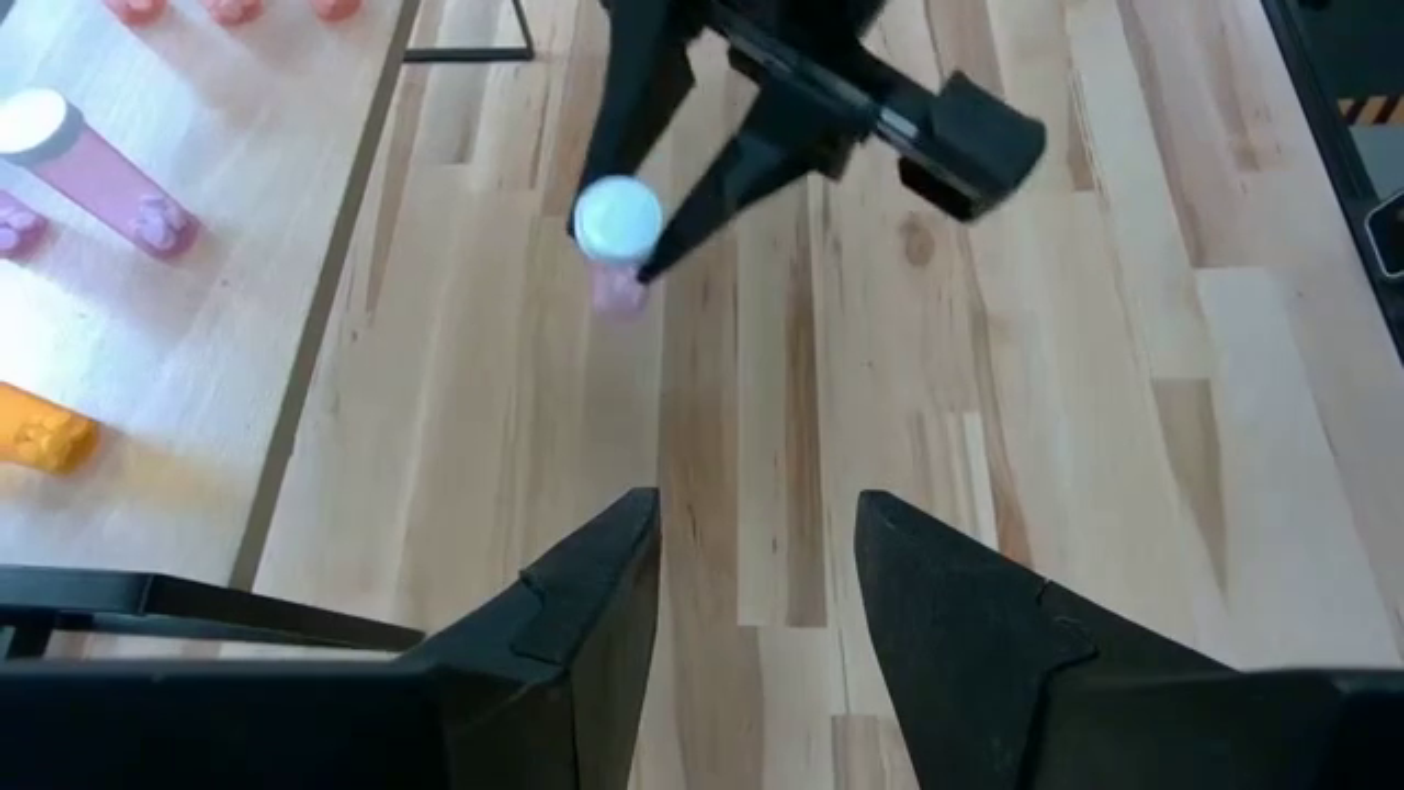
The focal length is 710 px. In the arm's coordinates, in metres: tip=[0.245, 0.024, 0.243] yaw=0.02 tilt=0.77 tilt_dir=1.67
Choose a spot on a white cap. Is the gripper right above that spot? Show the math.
White cap: pixel (617, 207)
Spot straight below the gripper: (767, 653)
Error right in the picture ≈ -0.042 m
Error up in the picture ≈ 0.113 m
Picture right, in the arm's axes = (cos(yaw), sin(yaw)) = (cos(0.02), sin(0.02)) = (1.000, 0.020)
Picture up, in the arm's axes = (-sin(yaw), cos(yaw)) = (-0.020, 1.000)
Move = error right × picture right + error up × picture up = -0.042 × (1.000, 0.020) + 0.113 × (-0.020, 1.000) = (-0.044, 0.112) m
New position = tip + move = (0.245, 0.024) + (-0.044, 0.112) = (0.201, 0.136) m
Length of the move = √((-0.044)² + 0.112²) = 0.120 m
Lined up (within 0.02 m)? 0.120 ≥ 0.02, so no
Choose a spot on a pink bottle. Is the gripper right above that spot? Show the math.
Pink bottle: pixel (51, 143)
Spot straight below the gripper: (767, 653)
Error right in the picture ≈ -0.229 m
Error up in the picture ≈ 0.143 m
Picture right, in the arm's axes = (cos(yaw), sin(yaw)) = (cos(0.02), sin(0.02)) = (1.000, 0.020)
Picture up, in the arm's axes = (-sin(yaw), cos(yaw)) = (-0.020, 1.000)
Move = error right × picture right + error up × picture up = -0.229 × (1.000, 0.020) + 0.143 × (-0.020, 1.000) = (-0.232, 0.138) m
New position = tip + move = (0.245, 0.024) + (-0.232, 0.138) = (0.013, 0.162) m
Length of the move = √((-0.232)² + 0.138²) = 0.270 m
Lined up (within 0.02 m)? 0.270 ≥ 0.02, so no
